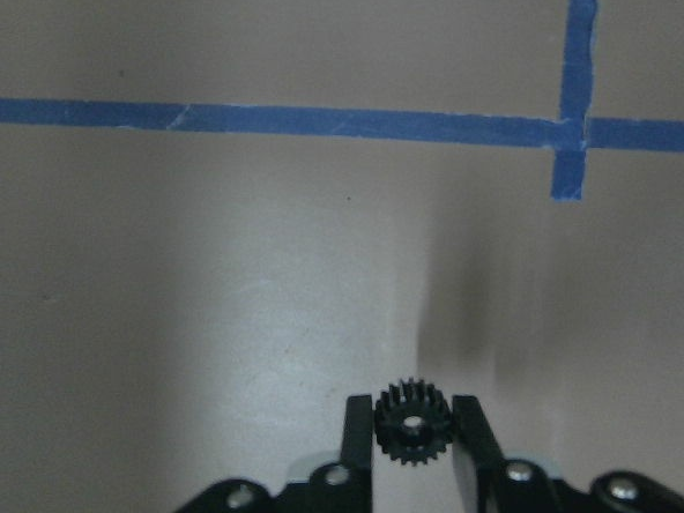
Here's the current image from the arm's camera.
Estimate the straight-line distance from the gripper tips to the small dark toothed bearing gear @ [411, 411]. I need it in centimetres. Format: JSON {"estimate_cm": 2.1}
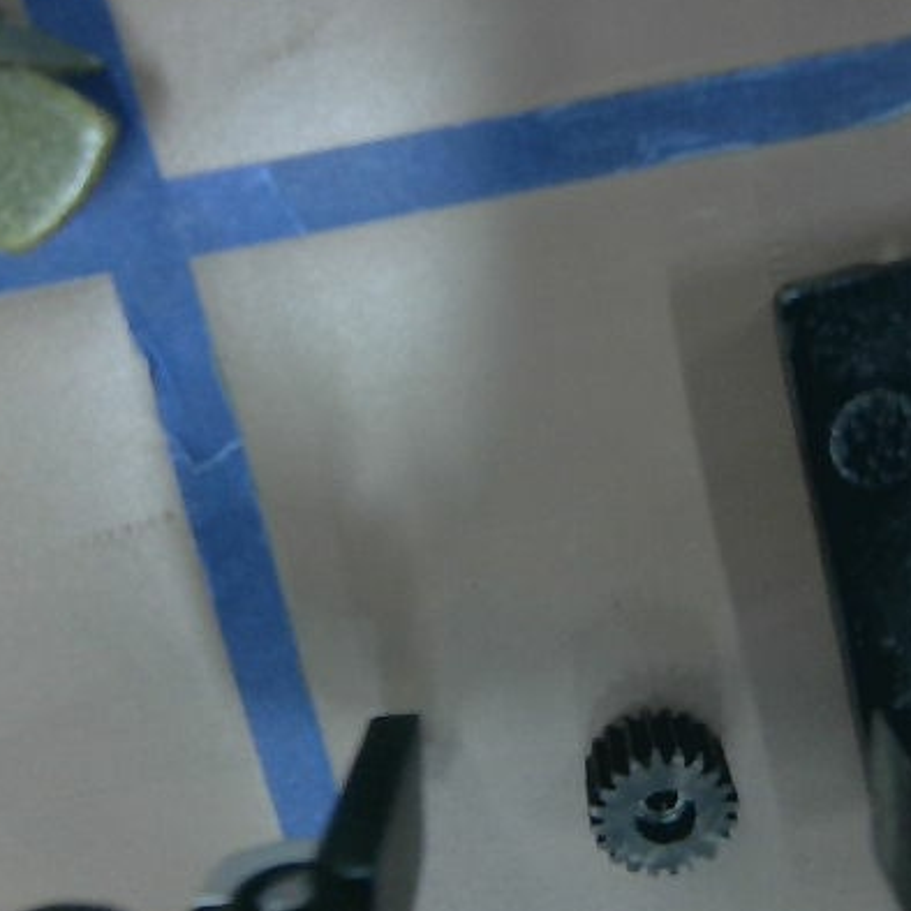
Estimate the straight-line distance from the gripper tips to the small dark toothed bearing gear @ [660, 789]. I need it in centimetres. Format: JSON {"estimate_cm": 0.8}
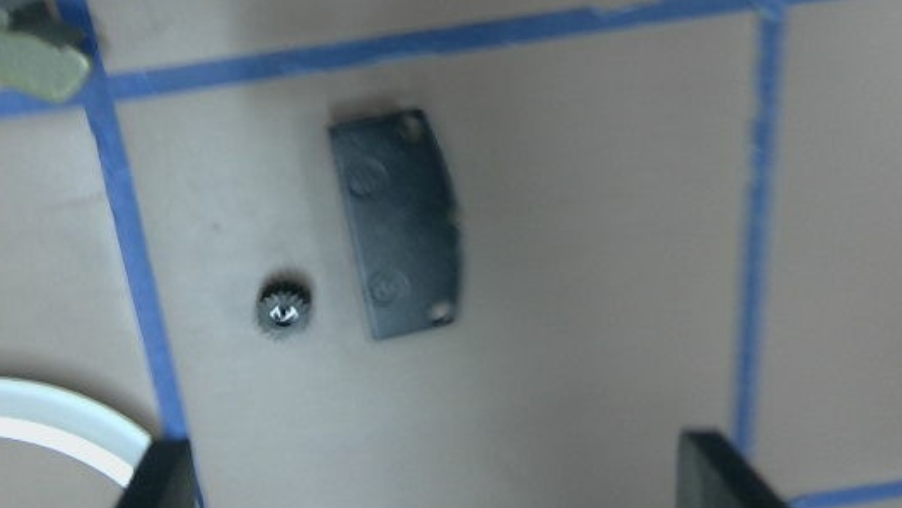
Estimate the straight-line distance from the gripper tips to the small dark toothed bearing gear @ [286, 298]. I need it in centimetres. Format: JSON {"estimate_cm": 14.5}
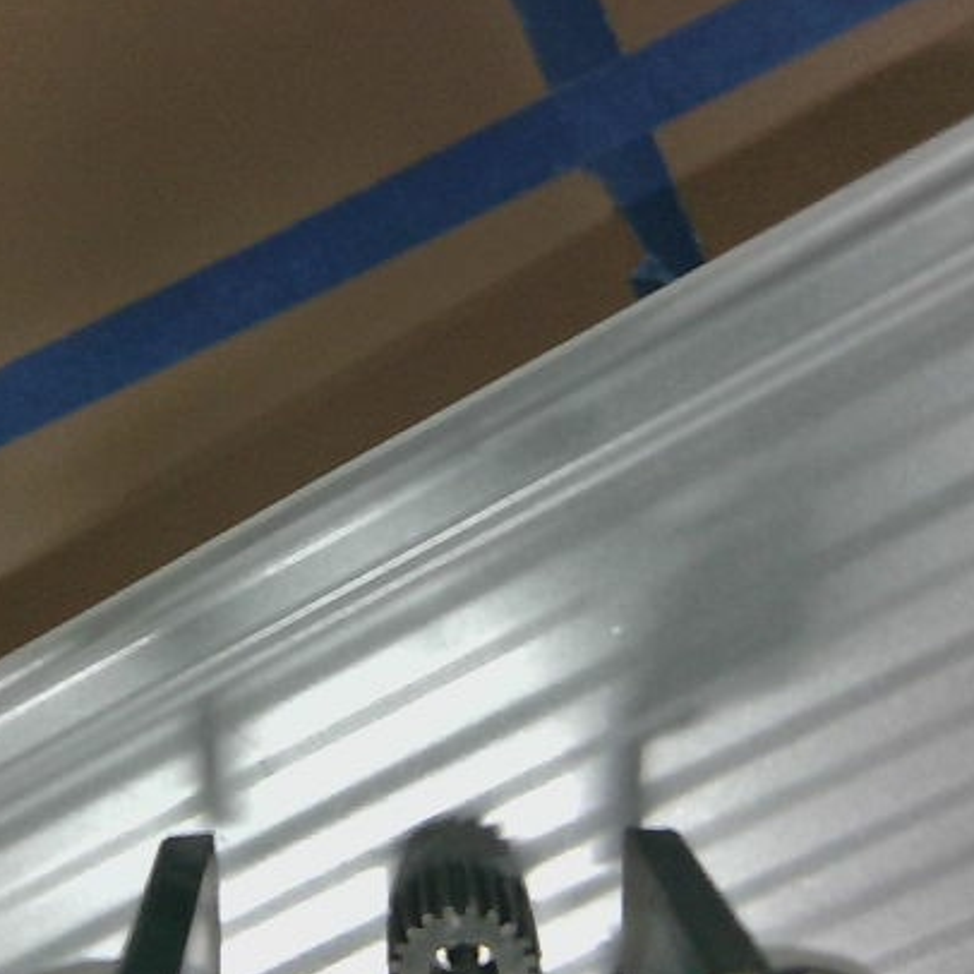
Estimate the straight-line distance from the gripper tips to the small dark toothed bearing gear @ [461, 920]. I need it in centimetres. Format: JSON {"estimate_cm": 0.9}
